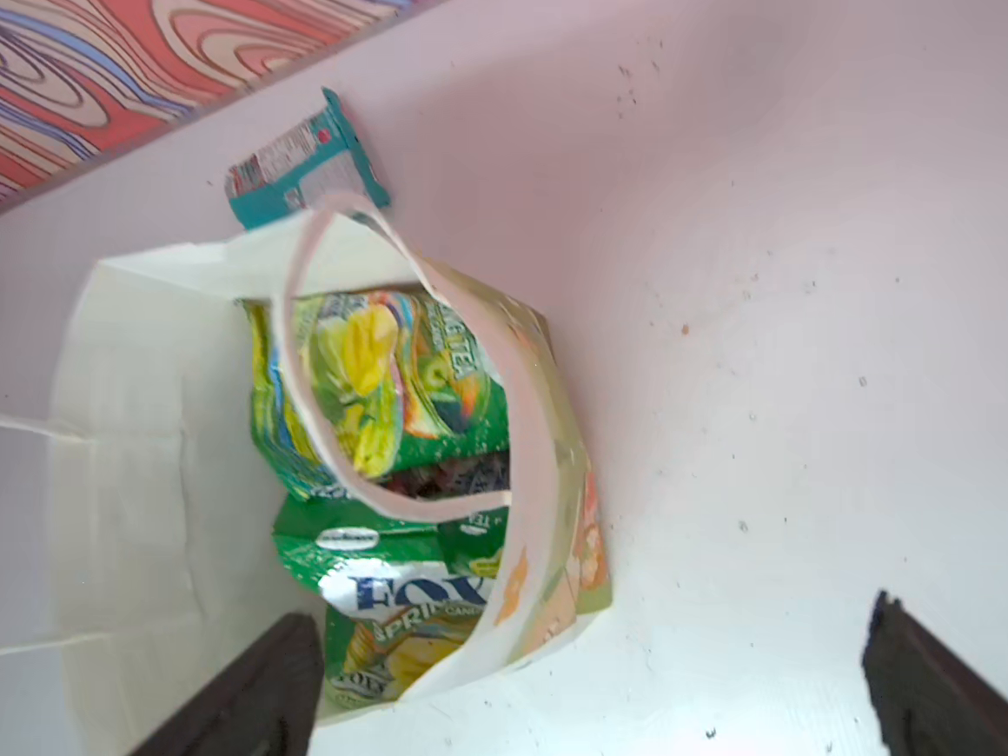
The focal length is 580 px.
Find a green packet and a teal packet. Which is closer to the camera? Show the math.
Green packet: pixel (405, 387), depth: about 29.1 cm
Teal packet: pixel (313, 162), depth: about 55.3 cm
Depths: 29.1 < 55.3
Answer: green packet
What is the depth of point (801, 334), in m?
0.428
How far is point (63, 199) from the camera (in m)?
0.687
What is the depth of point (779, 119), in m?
0.473
